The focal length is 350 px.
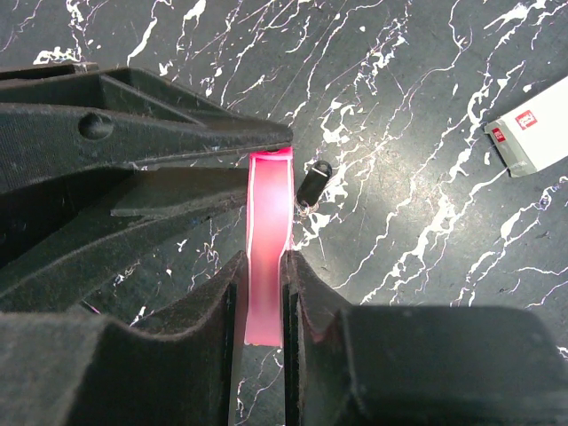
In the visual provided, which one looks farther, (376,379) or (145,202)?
(145,202)

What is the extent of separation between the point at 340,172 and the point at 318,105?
0.07 metres

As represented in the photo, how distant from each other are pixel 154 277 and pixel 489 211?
1.136 feet

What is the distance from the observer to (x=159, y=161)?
0.399 ft

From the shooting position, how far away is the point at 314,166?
0.34 m

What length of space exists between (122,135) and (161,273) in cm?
30.1

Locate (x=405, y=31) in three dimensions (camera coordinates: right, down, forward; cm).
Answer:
(11.1, -17.0, 31.9)

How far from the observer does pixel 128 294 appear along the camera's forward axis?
1.295ft

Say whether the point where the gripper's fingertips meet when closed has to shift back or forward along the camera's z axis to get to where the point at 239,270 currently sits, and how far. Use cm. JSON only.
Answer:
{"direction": "back", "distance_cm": 3.5}

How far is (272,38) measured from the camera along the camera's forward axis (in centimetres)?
34.2

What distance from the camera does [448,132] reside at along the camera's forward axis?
12.54 inches

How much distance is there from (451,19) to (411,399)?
368 millimetres

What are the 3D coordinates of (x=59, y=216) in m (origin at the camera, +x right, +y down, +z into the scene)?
(-0.083, 0.000, 0.128)

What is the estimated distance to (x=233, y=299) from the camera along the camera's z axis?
0.10 meters

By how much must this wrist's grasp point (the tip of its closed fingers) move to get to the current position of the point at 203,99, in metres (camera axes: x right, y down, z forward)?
(-0.028, -0.069, 0.007)

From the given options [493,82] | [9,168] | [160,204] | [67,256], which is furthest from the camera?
[493,82]

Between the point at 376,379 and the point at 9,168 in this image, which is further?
the point at 9,168

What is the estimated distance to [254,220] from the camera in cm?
15.2

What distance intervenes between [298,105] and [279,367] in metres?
0.27

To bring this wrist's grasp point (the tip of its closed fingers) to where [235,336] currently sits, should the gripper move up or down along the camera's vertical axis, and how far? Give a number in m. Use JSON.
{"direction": "down", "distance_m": 0.018}

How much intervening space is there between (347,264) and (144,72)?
0.25 meters

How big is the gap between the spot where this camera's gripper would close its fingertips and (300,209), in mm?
202

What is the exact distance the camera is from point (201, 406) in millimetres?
67

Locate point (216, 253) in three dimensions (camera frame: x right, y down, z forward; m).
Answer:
(-0.073, 0.039, 0.370)

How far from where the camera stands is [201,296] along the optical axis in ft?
0.30

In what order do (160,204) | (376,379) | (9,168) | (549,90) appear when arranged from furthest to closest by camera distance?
(549,90), (160,204), (9,168), (376,379)

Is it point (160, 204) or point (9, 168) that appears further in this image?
point (160, 204)
